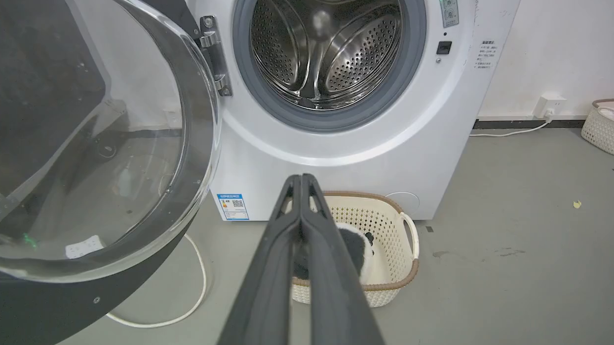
[INFO] range offset pixel (535, 173) behind pixel (234, 238): 6 inches
[INFO] range offset pixel (536, 77) behind pixel (446, 321): 17 inches
[INFO] range offset pixel (482, 277) behind pixel (191, 154): 9 inches
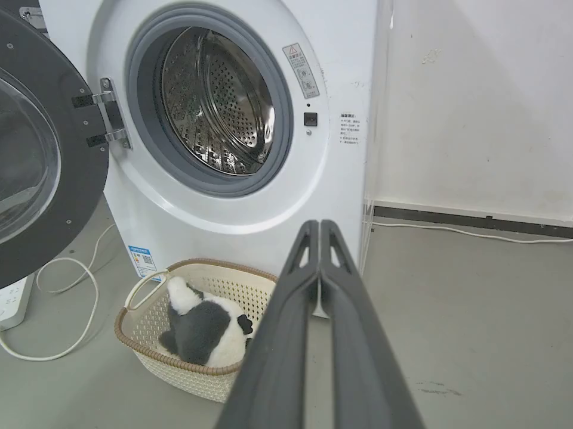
[INFO] range offset pixel (254, 106) behind pixel (335, 132): 17 inches
[INFO] range offset pixel (498, 233) behind pixel (537, 382): 16 inches
[INFO] range offset pixel (92, 239) behind pixel (504, 267): 12 inches
